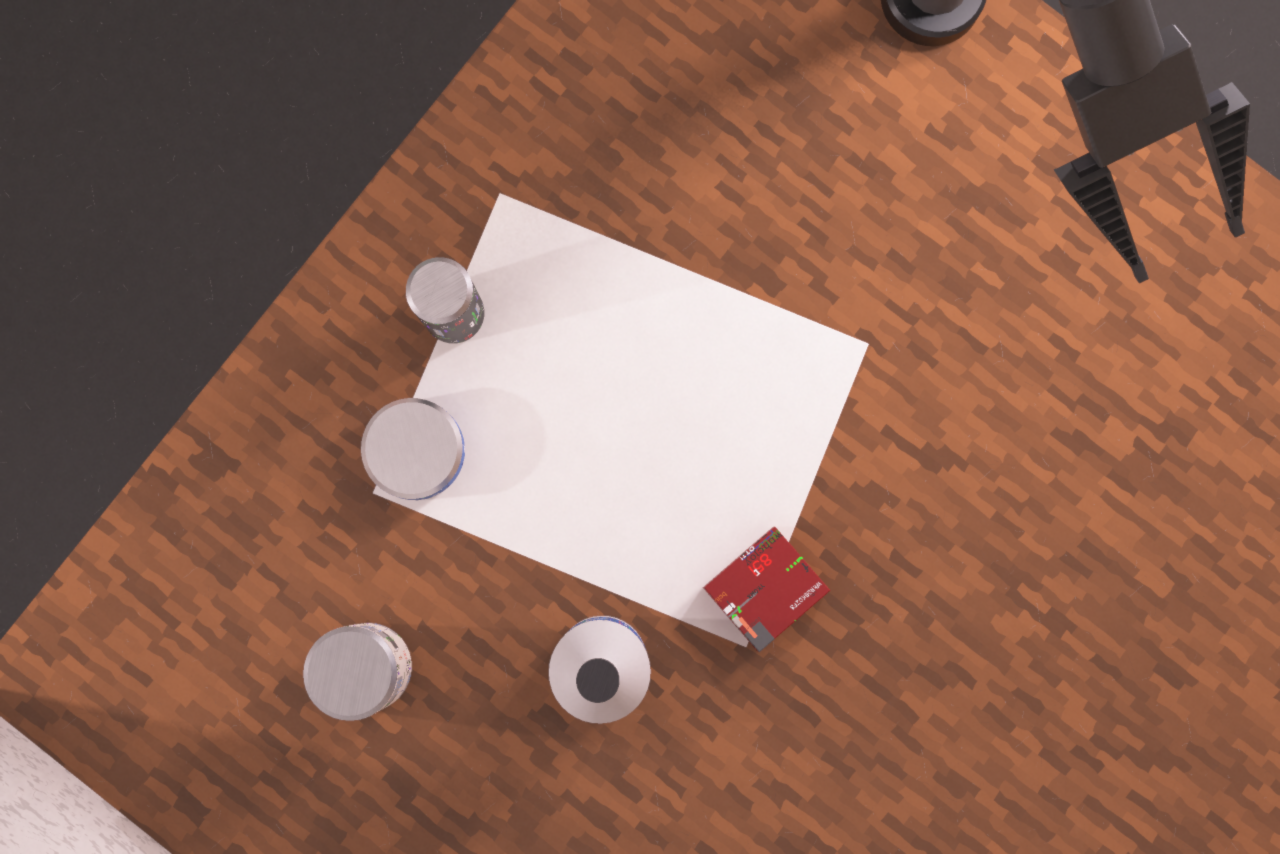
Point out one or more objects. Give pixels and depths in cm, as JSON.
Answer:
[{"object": "can", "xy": [413, 449], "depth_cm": 154.8}, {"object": "bottle", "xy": [600, 670], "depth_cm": 127.2}]

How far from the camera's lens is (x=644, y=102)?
1.61m

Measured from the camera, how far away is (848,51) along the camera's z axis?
1615mm

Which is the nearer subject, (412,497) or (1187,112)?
(1187,112)

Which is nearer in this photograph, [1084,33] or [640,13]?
[1084,33]

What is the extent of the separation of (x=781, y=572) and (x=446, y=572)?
0.28 meters

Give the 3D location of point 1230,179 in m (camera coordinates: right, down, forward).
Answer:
(0.398, -0.167, 1.246)

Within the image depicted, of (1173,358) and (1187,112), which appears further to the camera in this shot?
(1173,358)

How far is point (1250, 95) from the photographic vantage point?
8.018 ft

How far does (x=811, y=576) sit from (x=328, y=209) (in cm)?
110.7

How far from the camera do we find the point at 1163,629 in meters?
1.58

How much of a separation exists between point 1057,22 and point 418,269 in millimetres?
608

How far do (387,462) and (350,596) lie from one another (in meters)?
0.12

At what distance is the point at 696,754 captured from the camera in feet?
5.14

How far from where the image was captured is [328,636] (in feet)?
4.80

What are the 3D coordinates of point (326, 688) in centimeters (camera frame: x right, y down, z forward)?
(-24.7, 20.6, 145.8)

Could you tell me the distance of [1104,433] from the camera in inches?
62.64

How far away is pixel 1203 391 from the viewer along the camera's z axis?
1595 mm
